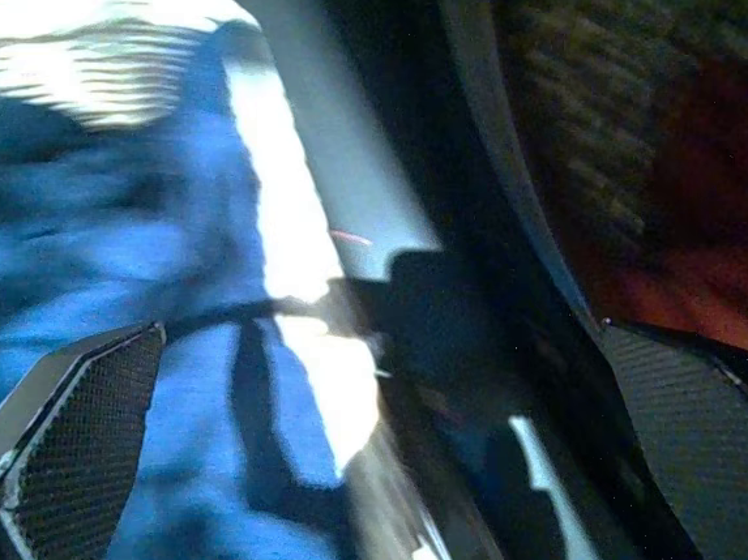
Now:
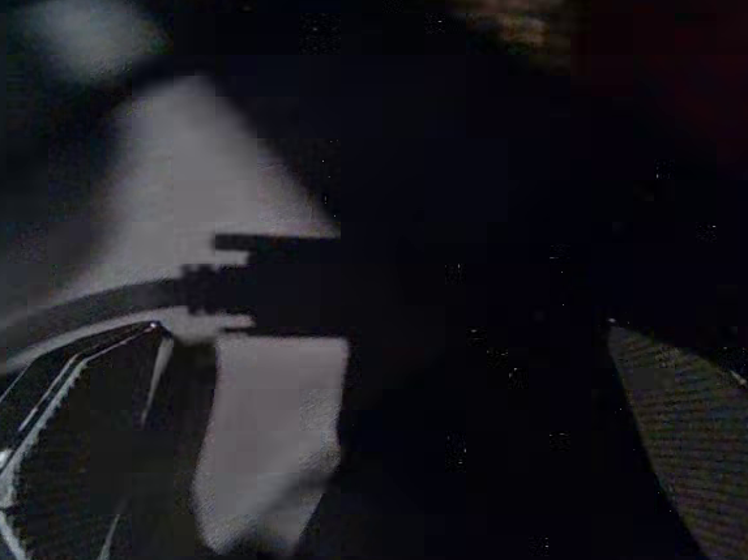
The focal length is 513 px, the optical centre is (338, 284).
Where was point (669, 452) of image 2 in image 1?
on the gripper
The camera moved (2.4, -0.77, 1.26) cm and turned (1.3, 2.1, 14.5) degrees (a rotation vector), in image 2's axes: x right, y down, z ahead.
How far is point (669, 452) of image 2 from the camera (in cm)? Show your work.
Same point in image 1: it moves with the camera, so can't triangulate
Depth ≈ 8.6 cm
